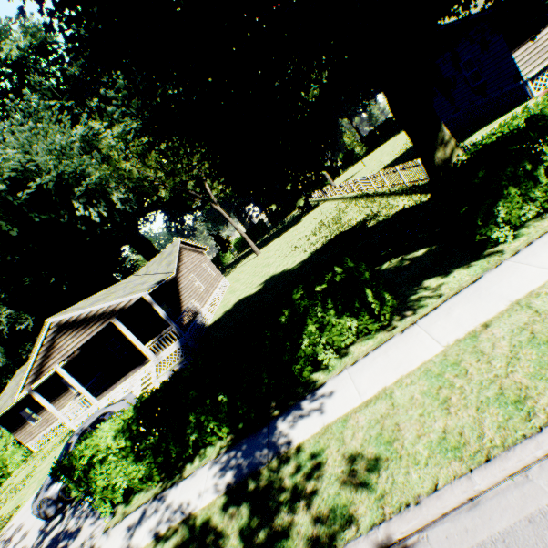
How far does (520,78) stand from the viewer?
47.0 ft

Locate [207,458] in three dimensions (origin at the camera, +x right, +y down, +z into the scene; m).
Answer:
(-1.65, 4.57, 7.17)

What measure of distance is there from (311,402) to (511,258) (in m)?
5.09

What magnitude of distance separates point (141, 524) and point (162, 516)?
0.76 m

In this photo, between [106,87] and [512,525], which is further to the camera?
[106,87]

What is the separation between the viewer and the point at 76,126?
3616 centimetres

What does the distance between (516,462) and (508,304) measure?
2.78 metres

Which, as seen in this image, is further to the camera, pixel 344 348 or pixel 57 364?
pixel 57 364

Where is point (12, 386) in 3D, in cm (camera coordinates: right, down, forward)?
(-2341, 1010, 2640)

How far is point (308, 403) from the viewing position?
6.33 metres

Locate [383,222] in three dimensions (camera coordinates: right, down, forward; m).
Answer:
(5.28, -2.45, 13.89)

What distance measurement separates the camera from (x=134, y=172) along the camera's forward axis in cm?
3043

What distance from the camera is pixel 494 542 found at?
2814 millimetres

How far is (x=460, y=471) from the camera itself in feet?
11.1

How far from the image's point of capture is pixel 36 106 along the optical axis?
113ft

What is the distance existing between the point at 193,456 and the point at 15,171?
1307 inches

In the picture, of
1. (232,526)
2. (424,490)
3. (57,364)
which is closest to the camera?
(424,490)

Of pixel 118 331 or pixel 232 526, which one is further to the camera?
pixel 118 331

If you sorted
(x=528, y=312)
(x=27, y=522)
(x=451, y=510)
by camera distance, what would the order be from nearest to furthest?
(x=451, y=510) < (x=528, y=312) < (x=27, y=522)

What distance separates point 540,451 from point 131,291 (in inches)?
737

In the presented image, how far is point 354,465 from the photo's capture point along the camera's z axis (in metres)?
4.37

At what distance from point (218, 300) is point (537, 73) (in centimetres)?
2500

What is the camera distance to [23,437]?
25.1 metres
